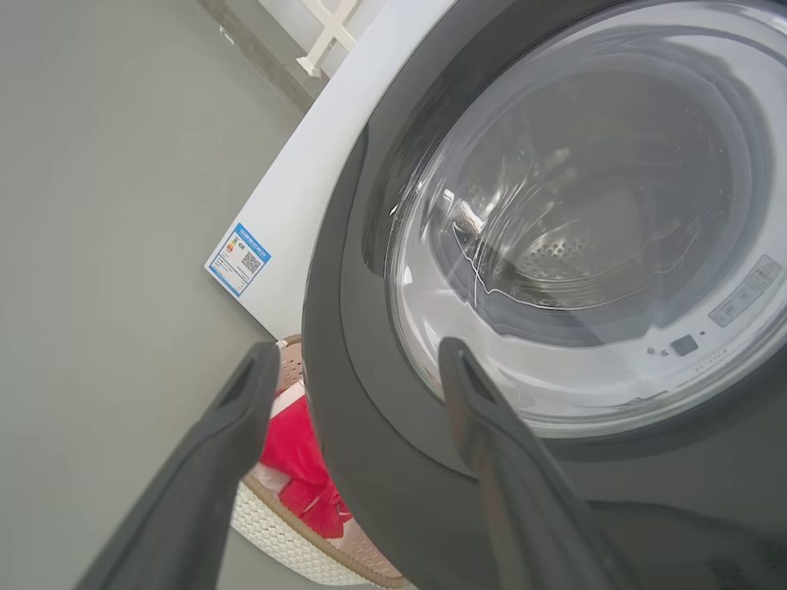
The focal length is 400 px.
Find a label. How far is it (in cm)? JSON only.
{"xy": [238, 260], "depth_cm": 57.7}
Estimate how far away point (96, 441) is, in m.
0.394
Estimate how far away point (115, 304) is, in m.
0.473
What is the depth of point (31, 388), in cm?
37.8
